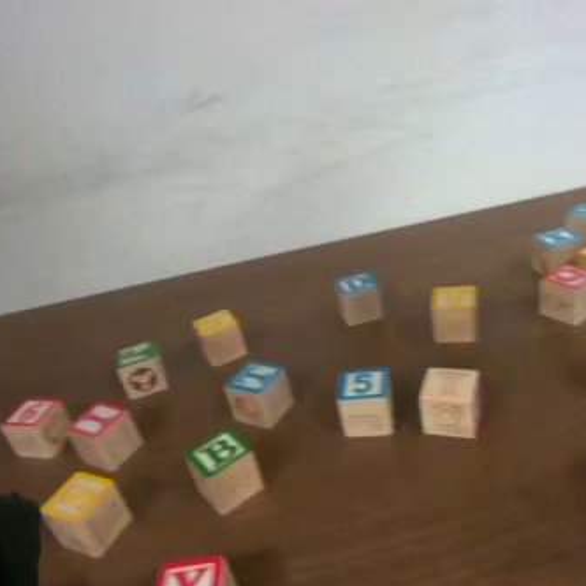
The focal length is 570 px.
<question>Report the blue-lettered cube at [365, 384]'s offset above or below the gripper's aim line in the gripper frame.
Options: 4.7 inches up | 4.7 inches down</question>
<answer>4.7 inches down</answer>
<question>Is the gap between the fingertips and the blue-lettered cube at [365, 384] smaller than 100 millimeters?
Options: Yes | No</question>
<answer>No</answer>
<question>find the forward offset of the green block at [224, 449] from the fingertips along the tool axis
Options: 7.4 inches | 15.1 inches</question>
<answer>7.4 inches</answer>
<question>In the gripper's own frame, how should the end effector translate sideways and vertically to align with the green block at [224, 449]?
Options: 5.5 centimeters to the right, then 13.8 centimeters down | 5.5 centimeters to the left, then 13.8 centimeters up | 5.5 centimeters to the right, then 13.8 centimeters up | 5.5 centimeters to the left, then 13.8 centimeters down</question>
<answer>5.5 centimeters to the left, then 13.8 centimeters down</answer>
